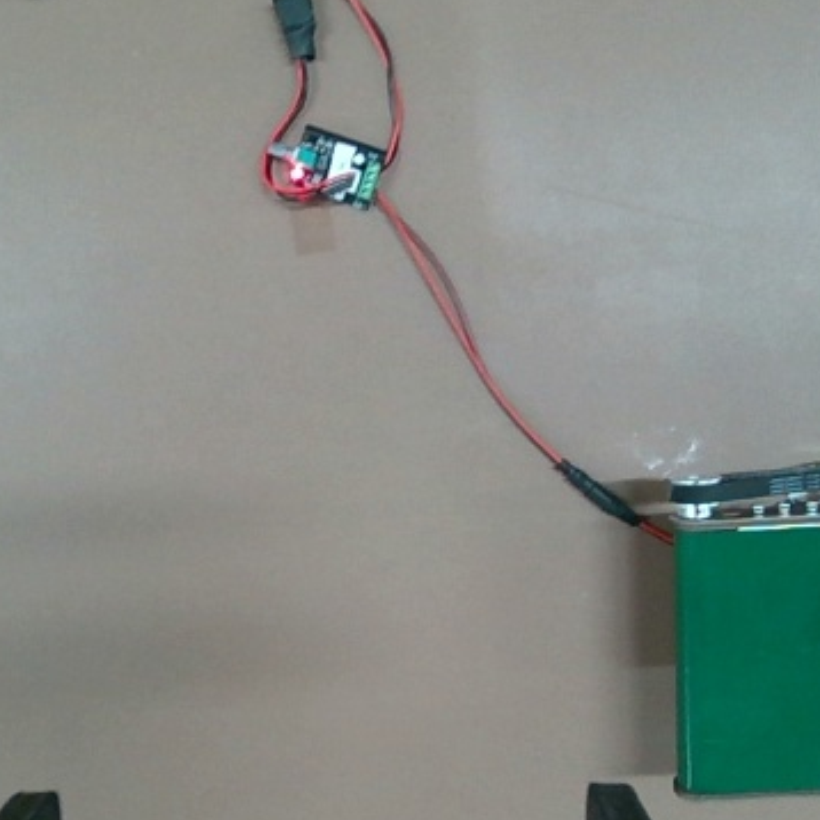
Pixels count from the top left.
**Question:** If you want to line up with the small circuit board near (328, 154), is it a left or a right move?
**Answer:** Left

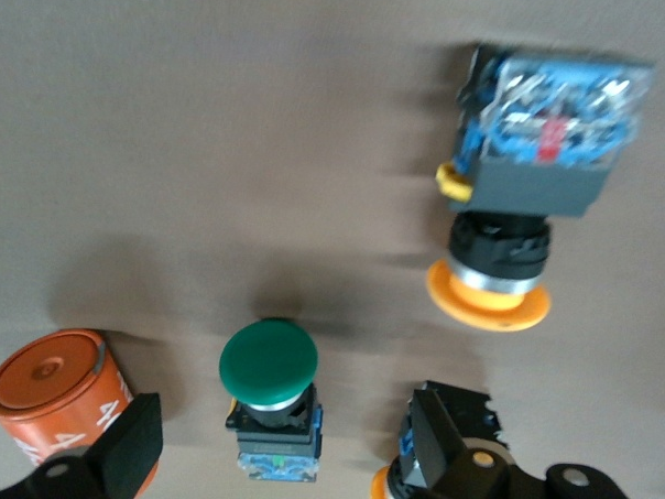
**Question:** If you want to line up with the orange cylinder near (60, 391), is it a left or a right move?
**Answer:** Left

